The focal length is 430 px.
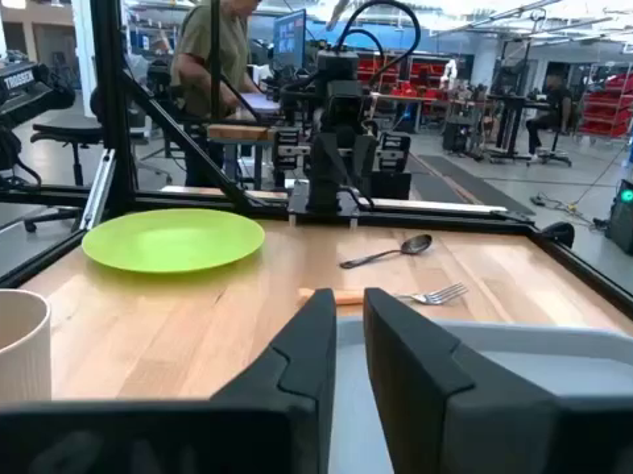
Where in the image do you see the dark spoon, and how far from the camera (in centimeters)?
(388, 250), 65.8 centimeters

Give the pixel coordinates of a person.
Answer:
[195,63]

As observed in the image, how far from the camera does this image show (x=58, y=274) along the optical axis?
1.713 feet

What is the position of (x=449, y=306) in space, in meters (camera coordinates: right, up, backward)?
(0.156, -0.081, -0.503)

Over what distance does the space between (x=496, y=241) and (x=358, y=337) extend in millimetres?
419

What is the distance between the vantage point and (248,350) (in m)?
0.400

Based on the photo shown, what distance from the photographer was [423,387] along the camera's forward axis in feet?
0.222

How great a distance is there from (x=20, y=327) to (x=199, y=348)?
0.166 metres

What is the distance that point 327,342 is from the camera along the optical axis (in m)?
0.074

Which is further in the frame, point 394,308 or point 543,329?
point 543,329

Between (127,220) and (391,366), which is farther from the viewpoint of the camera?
(127,220)

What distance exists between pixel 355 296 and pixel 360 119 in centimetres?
24.0

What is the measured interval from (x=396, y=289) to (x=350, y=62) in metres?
0.318

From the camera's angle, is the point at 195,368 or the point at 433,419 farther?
the point at 195,368

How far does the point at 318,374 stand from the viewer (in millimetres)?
63

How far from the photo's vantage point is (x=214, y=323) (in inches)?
17.33

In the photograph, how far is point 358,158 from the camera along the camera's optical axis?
0.575 m

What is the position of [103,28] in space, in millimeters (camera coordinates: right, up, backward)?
(-340, 334, -673)

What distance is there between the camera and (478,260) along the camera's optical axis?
2.119ft
